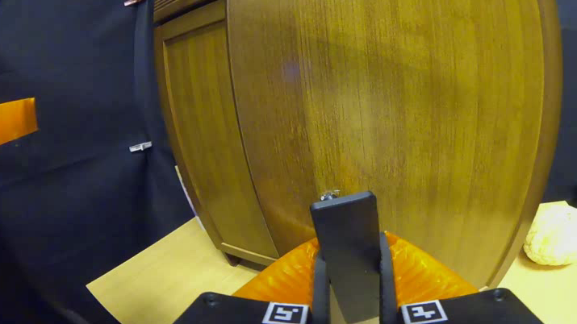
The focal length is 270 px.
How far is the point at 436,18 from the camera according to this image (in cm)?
10.2

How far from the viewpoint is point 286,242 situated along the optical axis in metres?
0.149

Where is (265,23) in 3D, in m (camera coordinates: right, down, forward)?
(-0.014, -0.071, 0.103)

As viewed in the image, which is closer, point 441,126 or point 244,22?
point 244,22

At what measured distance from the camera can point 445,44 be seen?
10.8 cm

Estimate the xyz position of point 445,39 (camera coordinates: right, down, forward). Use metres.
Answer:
(0.084, -0.076, 0.107)

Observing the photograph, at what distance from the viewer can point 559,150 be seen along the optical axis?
17.72 inches

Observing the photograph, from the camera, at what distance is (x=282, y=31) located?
0.350 ft

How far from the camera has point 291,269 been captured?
0.366ft

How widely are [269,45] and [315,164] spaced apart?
72mm

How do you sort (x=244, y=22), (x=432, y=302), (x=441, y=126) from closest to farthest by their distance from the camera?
1. (x=432, y=302)
2. (x=244, y=22)
3. (x=441, y=126)

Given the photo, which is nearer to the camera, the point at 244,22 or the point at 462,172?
the point at 244,22

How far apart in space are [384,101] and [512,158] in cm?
11.4

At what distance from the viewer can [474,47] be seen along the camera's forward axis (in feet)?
0.348

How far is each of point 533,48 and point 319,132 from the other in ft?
0.523

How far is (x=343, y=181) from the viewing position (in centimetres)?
14.1

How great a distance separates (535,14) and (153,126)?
86.4 centimetres

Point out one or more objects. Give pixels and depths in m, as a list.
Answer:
- flat dark handle (344, 243): 0.118 m
